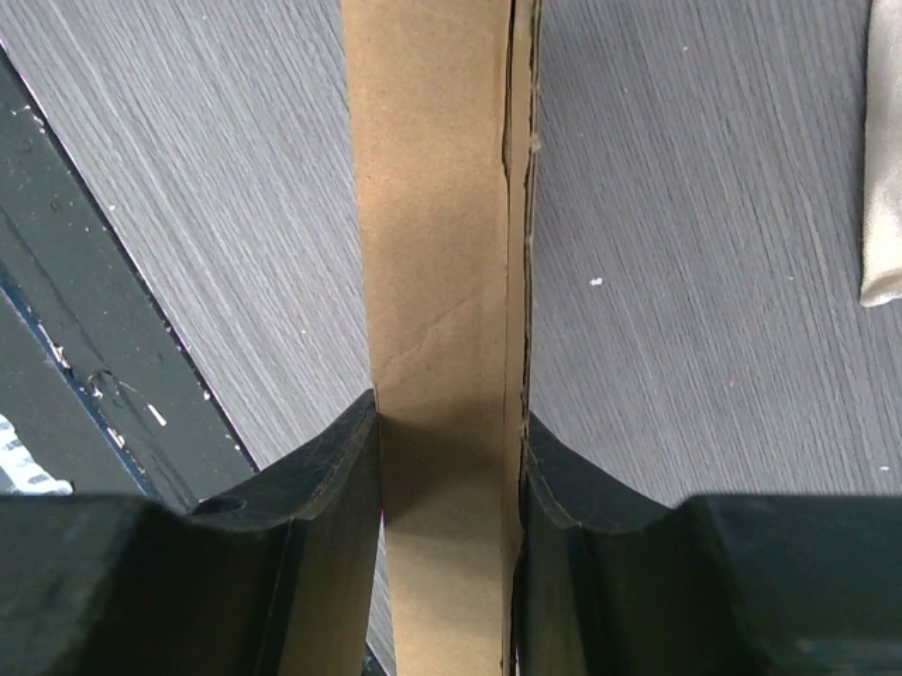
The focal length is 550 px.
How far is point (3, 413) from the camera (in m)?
0.277
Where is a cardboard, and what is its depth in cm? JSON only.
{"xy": [440, 69], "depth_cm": 9.2}
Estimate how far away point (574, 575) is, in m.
0.061
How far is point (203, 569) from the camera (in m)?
0.047
